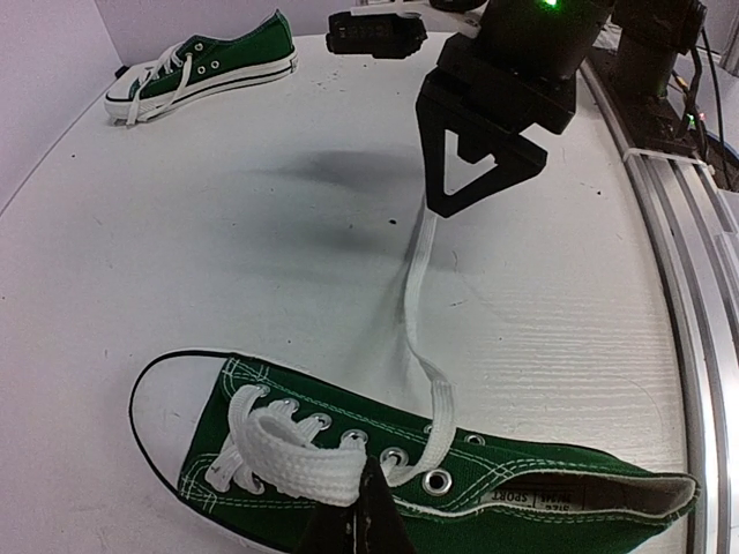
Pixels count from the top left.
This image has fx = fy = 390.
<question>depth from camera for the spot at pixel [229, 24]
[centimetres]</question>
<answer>approx. 52.7 cm</answer>
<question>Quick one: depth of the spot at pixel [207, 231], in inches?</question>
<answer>approx. 11.3 in</answer>
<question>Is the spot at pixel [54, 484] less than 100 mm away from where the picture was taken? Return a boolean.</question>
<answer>false</answer>
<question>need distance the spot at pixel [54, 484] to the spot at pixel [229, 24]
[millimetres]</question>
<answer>approx. 640 mm</answer>
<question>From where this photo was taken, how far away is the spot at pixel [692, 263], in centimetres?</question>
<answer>approx. 20.5 cm</answer>
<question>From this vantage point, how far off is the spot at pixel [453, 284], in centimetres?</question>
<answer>approx. 23.5 cm</answer>
